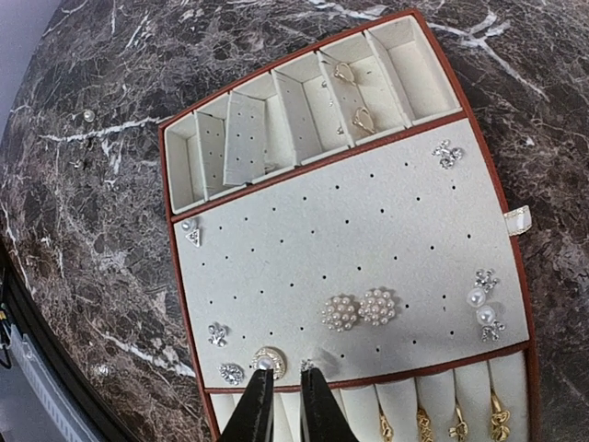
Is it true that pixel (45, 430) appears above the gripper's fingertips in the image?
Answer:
No.
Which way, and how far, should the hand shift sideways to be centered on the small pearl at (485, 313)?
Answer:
6.8 cm right to line up with the small pearl at (485, 313).
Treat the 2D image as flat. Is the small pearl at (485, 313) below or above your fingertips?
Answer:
The small pearl at (485, 313) appears above the fingertips in the 2D image.
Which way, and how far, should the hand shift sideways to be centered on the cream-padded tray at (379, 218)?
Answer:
3.5 cm right to line up with the cream-padded tray at (379, 218).
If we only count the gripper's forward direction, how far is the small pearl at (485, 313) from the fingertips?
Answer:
Estimated 0.6 cm.
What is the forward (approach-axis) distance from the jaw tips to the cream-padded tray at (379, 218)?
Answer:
4.3 cm in the pointing direction.
